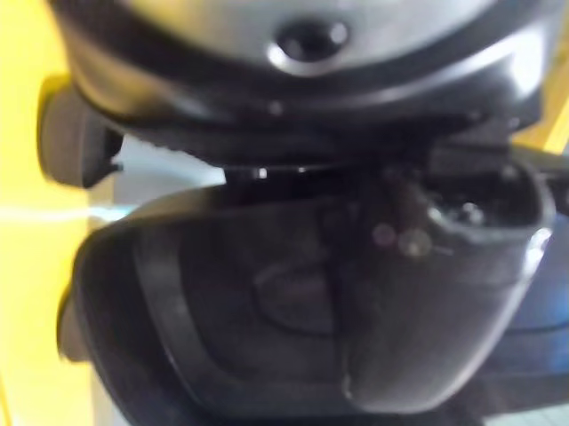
Can you see whether point column 416, row 274 or point column 100, row 255 is farther from the camera? Reply in plain English.

Seen from the camera, of point column 416, row 274 and point column 100, row 255 the further one is point column 100, row 255.

Okay, point column 349, row 356 versus point column 501, row 399: which one's closer to the camera? Reply in plain English.

Of point column 349, row 356 and point column 501, row 399, nearest the camera position is point column 349, row 356.

Report the point-to-point distance between point column 236, row 114 and point column 349, row 356. Reply in plain English.

The distance of point column 236, row 114 from point column 349, row 356 is about 6.1 cm.

Camera distance of point column 236, row 114? Reply in plain English.

The estimated depth of point column 236, row 114 from the camera is 4.5 cm.

How far is point column 526, row 356 from where the picture was taken? Reply in plain English.

The camera is separated from point column 526, row 356 by 9.4 cm.

What's the distance from my viewpoint to point column 144, row 264? Reply in plain English.

The distance from the camera to point column 144, row 264 is 9.6 cm.

What is the direct line distance between point column 144, row 264 and point column 416, row 274? Reply in plain English.

A straight line from point column 144, row 264 to point column 416, row 274 would be 9.1 cm long.

